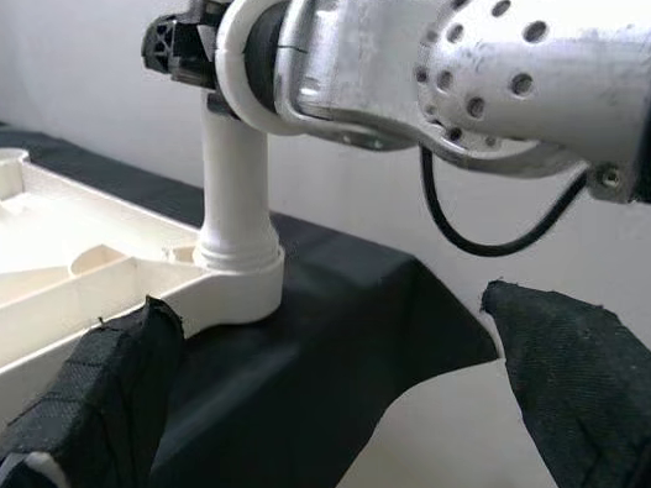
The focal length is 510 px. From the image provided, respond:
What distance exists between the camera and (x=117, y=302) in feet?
0.998

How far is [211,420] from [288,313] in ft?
0.379

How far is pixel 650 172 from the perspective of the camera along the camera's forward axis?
0.432 feet

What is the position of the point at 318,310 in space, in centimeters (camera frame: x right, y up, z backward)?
(-0.6, -5.0, -36.2)

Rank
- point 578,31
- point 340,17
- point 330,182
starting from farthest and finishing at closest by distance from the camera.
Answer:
point 330,182, point 340,17, point 578,31

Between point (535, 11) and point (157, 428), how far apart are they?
0.458 feet

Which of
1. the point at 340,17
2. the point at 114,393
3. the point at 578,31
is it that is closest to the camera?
the point at 114,393

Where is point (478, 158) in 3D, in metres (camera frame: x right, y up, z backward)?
(0.046, 0.026, -0.155)

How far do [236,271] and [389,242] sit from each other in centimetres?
20.6

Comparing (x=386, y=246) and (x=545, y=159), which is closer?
(x=545, y=159)

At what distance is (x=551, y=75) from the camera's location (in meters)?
0.133

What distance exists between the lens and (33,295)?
0.257m

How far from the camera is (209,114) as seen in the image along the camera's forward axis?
0.290 m

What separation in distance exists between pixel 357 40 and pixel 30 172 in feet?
1.309

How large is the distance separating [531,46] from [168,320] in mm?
116

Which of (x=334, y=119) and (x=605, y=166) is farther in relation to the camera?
(x=334, y=119)

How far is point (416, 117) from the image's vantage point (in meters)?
0.168

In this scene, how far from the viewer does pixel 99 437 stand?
0.066 metres

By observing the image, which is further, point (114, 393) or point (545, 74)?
point (545, 74)

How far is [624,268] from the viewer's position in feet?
1.337

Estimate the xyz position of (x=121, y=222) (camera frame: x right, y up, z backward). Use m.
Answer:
(-0.170, 0.017, -0.406)

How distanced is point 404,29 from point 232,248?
19.5 centimetres

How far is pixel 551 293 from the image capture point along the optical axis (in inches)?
3.74
